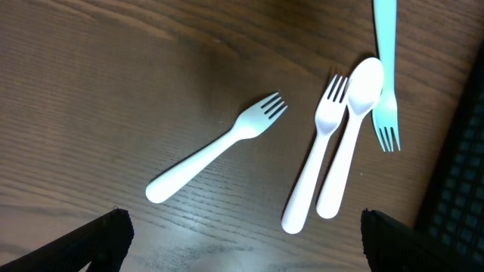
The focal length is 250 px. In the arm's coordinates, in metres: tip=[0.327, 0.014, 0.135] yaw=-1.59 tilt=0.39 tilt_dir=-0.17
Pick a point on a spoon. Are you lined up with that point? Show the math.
Spoon: at (365, 80)
Where the gripper would land: (232, 160)
Error right in the picture ≈ 0.124 m
Error up in the picture ≈ 0.079 m
Picture right, in the arm's axes = (cos(yaw), sin(yaw)) = (cos(-1.59), sin(-1.59)) = (-0.019, -1.000)
Picture up, in the arm's axes = (-sin(yaw), cos(yaw)) = (1.000, -0.019)
Move = error right × picture right + error up × picture up = 0.124 × (-0.019, -1.000) + 0.079 × (1.000, -0.019) = (0.077, -0.126) m
Target = tip + move = (0.327, 0.014) + (0.077, -0.126) = (0.404, -0.112) m
Length of the move = √(0.077² + (-0.126)²) = 0.148 m
Lined up (within 0.02 m)? 0.148 ≥ 0.02, so no
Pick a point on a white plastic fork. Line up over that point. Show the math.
White plastic fork: at (330, 110)
Where the gripper would land: (232, 160)
Error right in the picture ≈ 0.093 m
Error up in the picture ≈ 0.050 m
Picture right, in the arm's axes = (cos(yaw), sin(yaw)) = (cos(-1.59), sin(-1.59)) = (-0.019, -1.000)
Picture up, in the arm's axes = (-sin(yaw), cos(yaw)) = (1.000, -0.019)
Move = error right × picture right + error up × picture up = 0.093 × (-0.019, -1.000) + 0.050 × (1.000, -0.019) = (0.048, -0.094) m
Target = tip + move = (0.327, 0.014) + (0.048, -0.094) = (0.375, -0.080) m
Length of the move = √(0.048² + (-0.094)²) = 0.106 m
Lined up already (within 0.02 m)? 0.106 ≥ 0.02, so no
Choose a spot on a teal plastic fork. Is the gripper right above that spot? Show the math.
Teal plastic fork: at (386, 110)
Where the gripper would land: (232, 160)
Error right in the picture ≈ 0.149 m
Error up in the picture ≈ 0.051 m
Picture right, in the arm's axes = (cos(yaw), sin(yaw)) = (cos(-1.59), sin(-1.59)) = (-0.019, -1.000)
Picture up, in the arm's axes = (-sin(yaw), cos(yaw)) = (1.000, -0.019)
Move = error right × picture right + error up × picture up = 0.149 × (-0.019, -1.000) + 0.051 × (1.000, -0.019) = (0.048, -0.150) m
Target = tip + move = (0.327, 0.014) + (0.048, -0.150) = (0.375, -0.136) m
Length of the move = √(0.048² + (-0.150)²) = 0.157 m
Lined up (within 0.02 m)? 0.157 ≥ 0.02, so no
